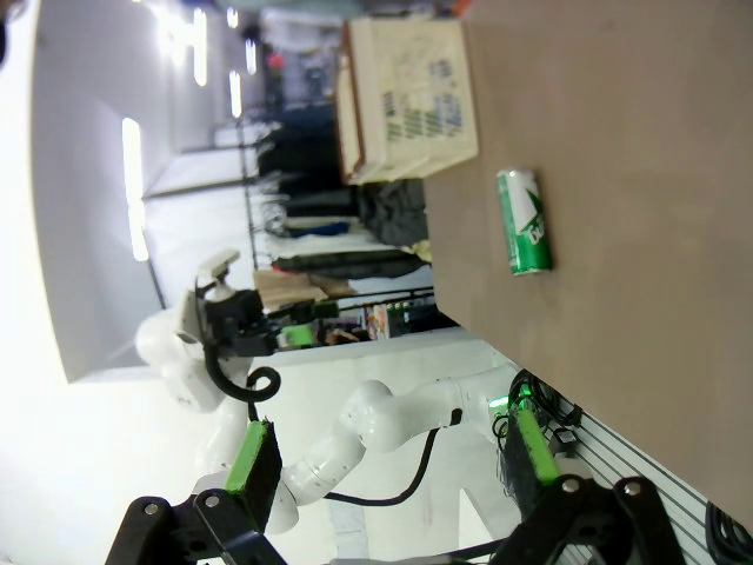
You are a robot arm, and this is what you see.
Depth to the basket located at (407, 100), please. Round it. about 0.64 m
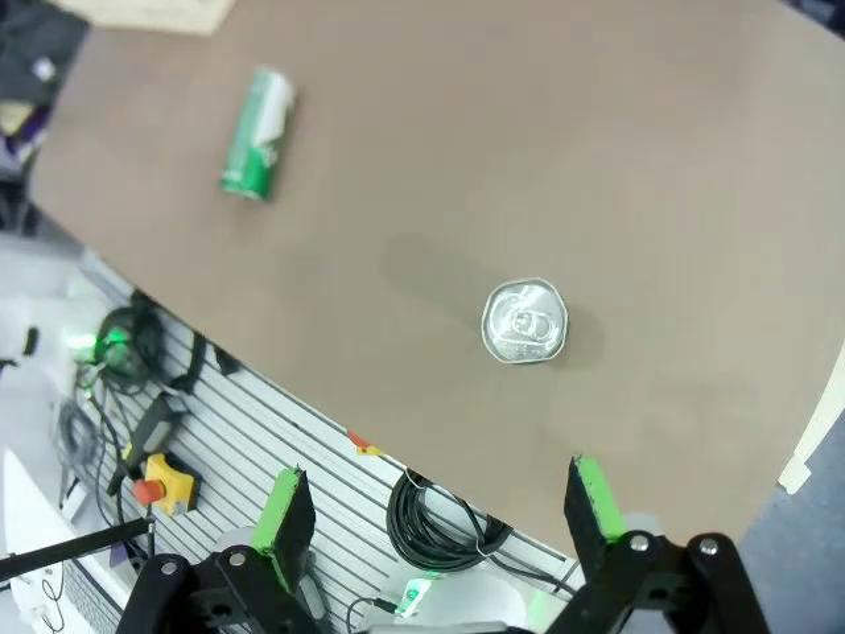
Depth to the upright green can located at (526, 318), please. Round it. about 0.26 m
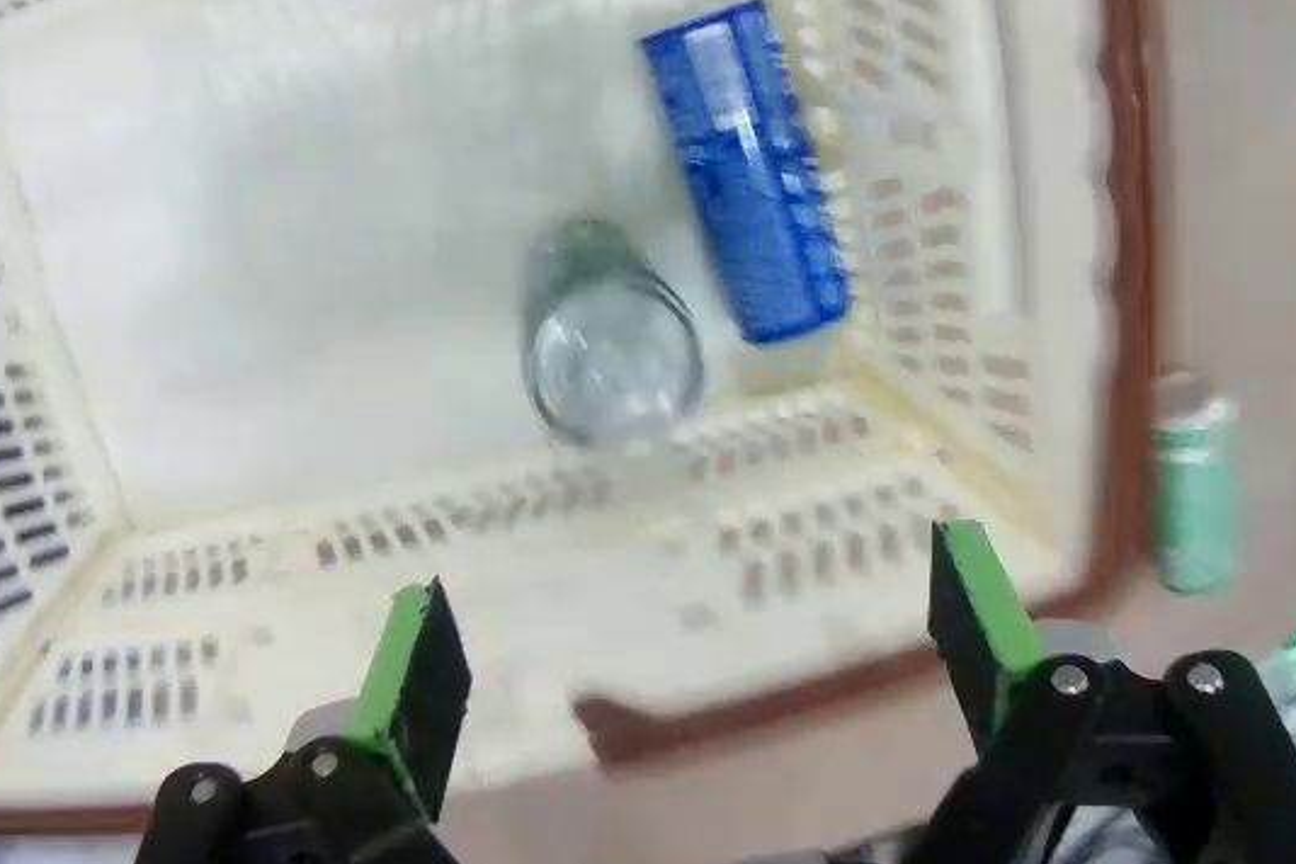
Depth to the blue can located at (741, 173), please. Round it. about 0.32 m
